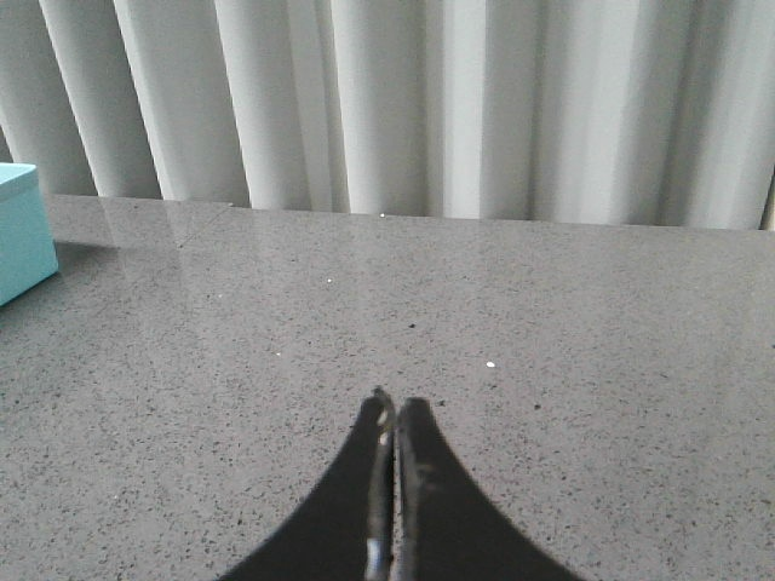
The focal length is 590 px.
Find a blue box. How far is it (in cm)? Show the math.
Position in the image: (28, 257)
Edges: (29, 165), (29, 287)
Apparent size = 287 - 165 = 122 px
Physical size ≈ 11.0 cm
Distance = focal length * physical size / apparent size = 590 * 11.0 / 122 = 53.2 cm
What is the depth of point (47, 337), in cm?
47.7
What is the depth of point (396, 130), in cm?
65.2
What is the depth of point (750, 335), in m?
0.426
